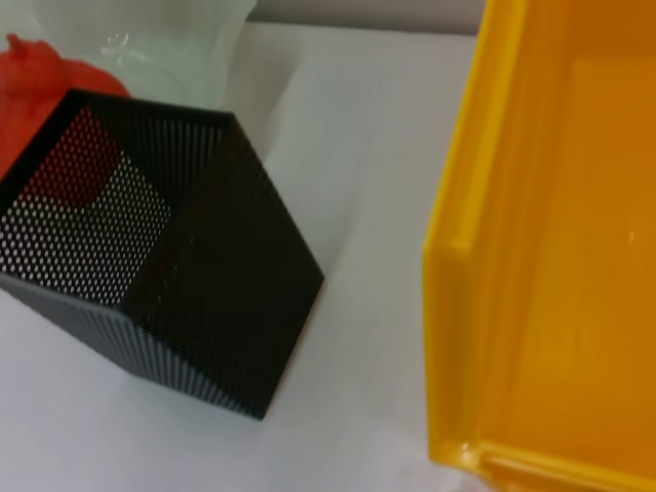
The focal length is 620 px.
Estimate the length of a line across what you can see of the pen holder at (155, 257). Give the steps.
Physical size ≈ 12.3 cm
Edge pixels: (9, 169), (314, 301)
Size in the image = √((314 - 9)² + (301 - 169)²) = 332 px
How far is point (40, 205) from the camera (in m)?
0.217
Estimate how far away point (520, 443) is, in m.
0.224
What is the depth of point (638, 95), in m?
0.290
